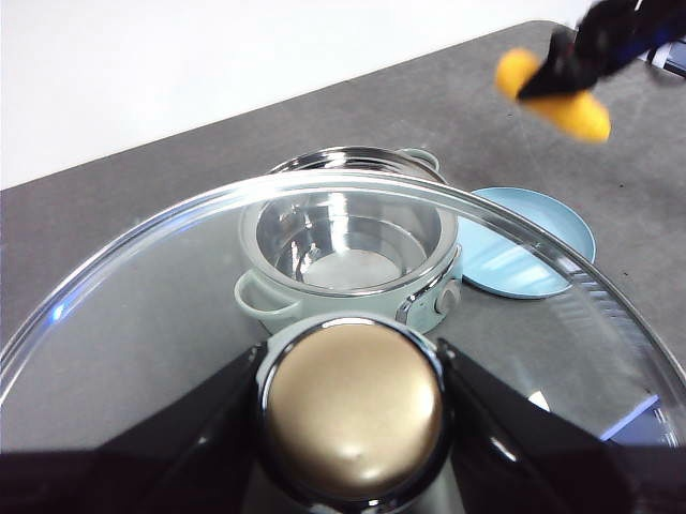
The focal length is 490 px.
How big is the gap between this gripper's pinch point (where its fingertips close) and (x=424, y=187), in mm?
92

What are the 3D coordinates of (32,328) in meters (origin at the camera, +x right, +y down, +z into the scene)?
(-0.107, 0.024, 0.164)

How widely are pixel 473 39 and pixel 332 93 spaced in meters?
0.373

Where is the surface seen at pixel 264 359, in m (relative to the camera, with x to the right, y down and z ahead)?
(-0.021, 0.024, 0.116)

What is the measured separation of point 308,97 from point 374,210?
49.1 cm

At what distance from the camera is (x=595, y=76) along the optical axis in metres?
0.392

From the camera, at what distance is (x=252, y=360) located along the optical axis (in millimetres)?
115

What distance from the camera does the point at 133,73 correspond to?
77.7cm

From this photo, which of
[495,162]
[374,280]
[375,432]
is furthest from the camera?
[495,162]

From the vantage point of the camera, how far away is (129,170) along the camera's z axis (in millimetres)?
812

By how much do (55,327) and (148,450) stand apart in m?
0.115

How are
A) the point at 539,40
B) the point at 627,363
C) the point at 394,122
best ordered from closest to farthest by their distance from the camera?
1. the point at 627,363
2. the point at 394,122
3. the point at 539,40

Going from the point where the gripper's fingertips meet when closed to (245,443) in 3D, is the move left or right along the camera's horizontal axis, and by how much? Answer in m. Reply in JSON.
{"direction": "left", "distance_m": 0.023}

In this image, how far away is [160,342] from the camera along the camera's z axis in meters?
0.571

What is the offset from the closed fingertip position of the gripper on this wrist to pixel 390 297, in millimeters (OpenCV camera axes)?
(36, 9, 311)

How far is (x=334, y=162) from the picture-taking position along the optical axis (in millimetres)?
589

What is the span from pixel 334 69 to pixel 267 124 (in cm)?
19.8

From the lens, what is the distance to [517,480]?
3.13 inches

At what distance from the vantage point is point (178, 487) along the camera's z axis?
0.076m

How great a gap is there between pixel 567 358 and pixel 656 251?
0.226 metres

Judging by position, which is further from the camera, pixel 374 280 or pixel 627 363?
pixel 374 280

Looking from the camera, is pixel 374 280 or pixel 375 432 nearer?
pixel 375 432

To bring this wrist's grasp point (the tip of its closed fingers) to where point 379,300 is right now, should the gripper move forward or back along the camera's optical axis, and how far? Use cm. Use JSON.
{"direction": "forward", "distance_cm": 31.0}

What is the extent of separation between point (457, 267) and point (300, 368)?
0.406 metres

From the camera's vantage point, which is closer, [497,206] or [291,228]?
[497,206]

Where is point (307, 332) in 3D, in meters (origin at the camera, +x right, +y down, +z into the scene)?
(-0.010, 0.017, 0.112)

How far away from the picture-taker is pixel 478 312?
581 mm
